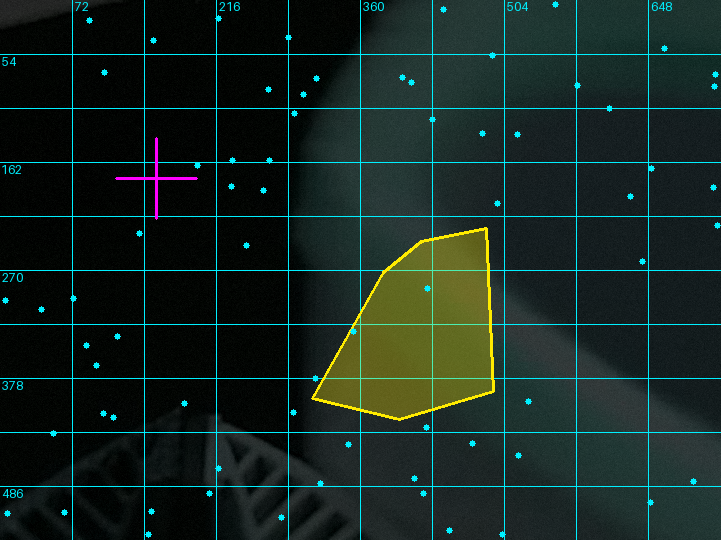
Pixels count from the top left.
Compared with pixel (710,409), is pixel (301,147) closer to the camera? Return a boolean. False
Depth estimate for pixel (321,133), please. ~355 millimetres
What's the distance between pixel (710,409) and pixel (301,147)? ~146 millimetres
